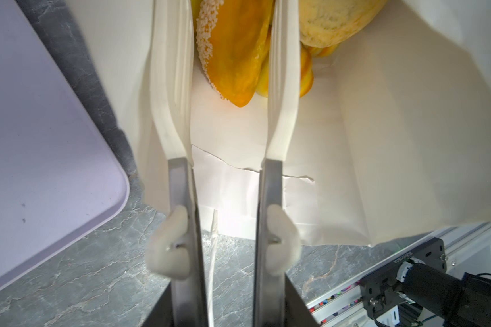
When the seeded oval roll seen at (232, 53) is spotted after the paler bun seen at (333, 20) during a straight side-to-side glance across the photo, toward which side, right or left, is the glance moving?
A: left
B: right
A
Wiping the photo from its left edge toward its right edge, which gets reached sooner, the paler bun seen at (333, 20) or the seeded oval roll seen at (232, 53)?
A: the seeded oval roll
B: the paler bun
A
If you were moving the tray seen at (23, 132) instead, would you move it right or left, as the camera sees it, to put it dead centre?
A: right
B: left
A
